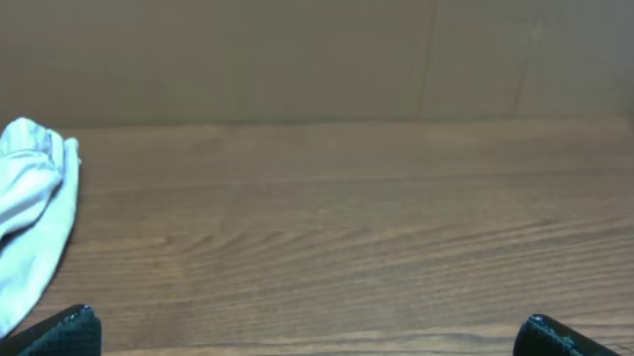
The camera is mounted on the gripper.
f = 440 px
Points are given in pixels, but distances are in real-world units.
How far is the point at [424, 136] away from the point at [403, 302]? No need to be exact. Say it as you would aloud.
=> Thirty-one centimetres.
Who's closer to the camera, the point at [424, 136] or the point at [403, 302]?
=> The point at [403, 302].
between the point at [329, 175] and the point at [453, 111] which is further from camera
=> The point at [453, 111].
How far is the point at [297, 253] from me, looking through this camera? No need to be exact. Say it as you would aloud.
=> Thirty-eight centimetres.
